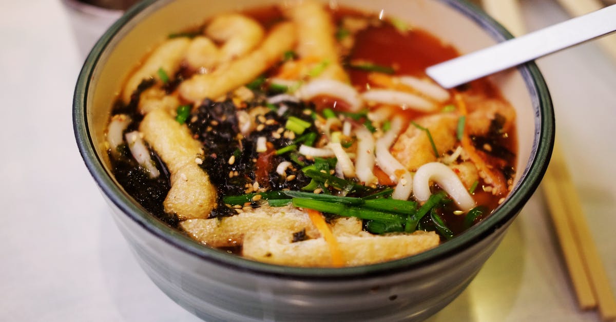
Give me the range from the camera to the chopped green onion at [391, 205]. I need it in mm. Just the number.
217
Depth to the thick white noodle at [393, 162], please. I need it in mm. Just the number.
239
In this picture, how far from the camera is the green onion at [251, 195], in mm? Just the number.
222
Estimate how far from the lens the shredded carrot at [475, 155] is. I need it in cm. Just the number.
24.6
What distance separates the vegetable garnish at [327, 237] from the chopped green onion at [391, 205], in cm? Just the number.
2.8
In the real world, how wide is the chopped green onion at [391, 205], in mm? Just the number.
4
